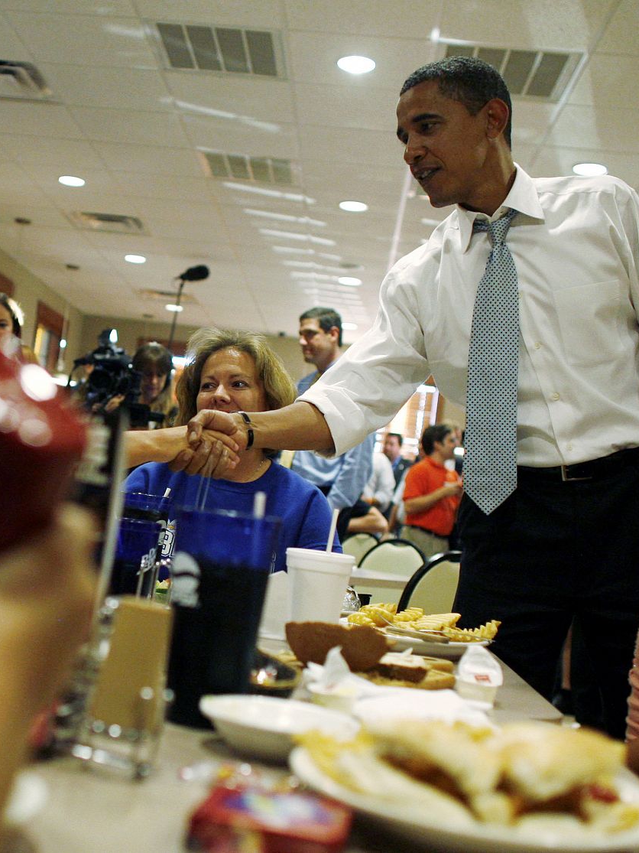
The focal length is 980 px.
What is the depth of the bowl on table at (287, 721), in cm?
68.1
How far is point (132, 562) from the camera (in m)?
1.01
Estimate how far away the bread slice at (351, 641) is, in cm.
95.8
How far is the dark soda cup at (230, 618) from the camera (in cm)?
75.3
